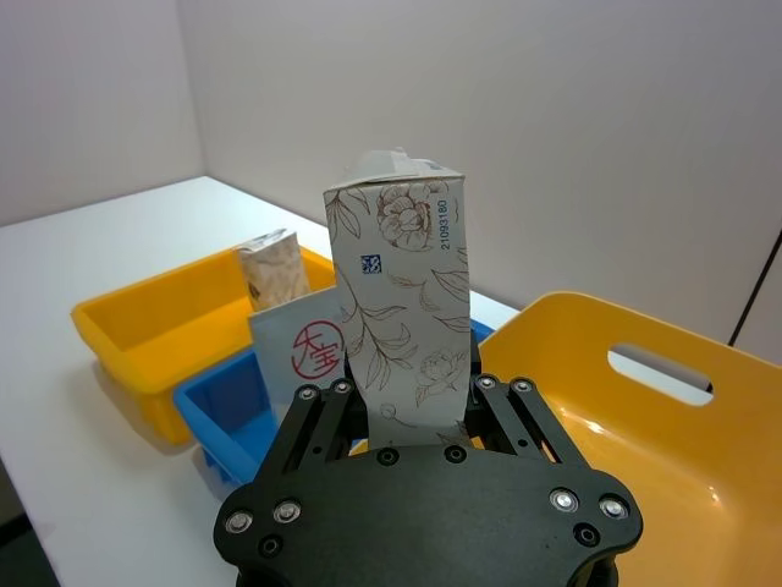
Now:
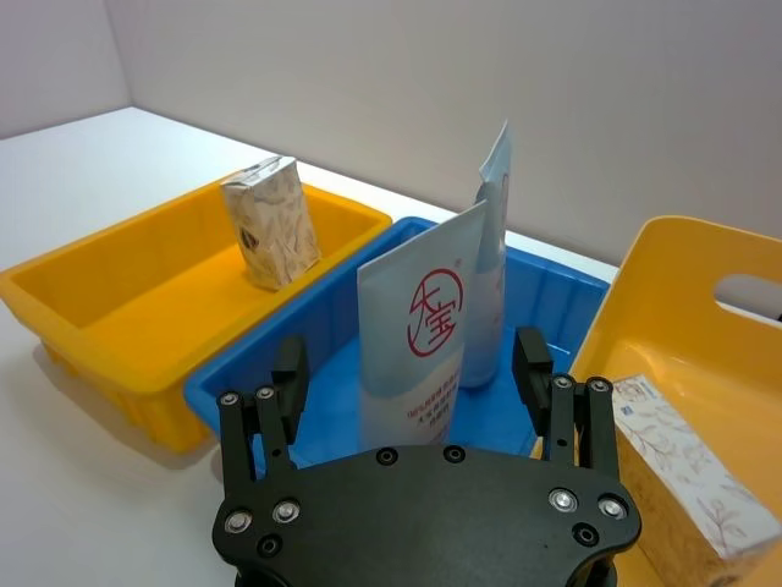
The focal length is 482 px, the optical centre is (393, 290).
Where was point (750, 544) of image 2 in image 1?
hidden
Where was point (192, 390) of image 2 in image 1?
[179, 395]
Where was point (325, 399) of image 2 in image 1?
hidden
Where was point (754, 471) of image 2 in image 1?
hidden
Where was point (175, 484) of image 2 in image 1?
[165, 466]
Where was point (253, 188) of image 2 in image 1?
[256, 253]
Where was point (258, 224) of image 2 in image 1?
[260, 280]
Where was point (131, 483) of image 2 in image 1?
[136, 462]
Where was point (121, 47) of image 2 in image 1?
[199, 130]
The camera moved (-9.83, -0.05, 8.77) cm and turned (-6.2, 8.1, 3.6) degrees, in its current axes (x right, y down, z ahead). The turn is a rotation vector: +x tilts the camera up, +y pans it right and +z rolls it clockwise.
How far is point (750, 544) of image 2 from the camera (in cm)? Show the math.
In image 1: hidden, so can't triangulate
Depth by eye ≈ 20.2 cm
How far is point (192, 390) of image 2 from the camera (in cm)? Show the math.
In image 1: (179, 395)
Lens distortion: small
Corrected for the turn = (179, 395) rotated by (6.2, -8.1, -3.6) degrees = (103, 363)
Parallax in x = 103 - 192 = -89 px
Pixels from centre = 103 - 393 = -290 px
Depth = (focal length * move right - pixels from centre * move ahead) / parallax = (482 * (-9.83) - (-290) * 8.77) / (-89) = (-4738.06 - (-2543.3)) / (-89) = -2194.76 / (-89) = 24.7 cm
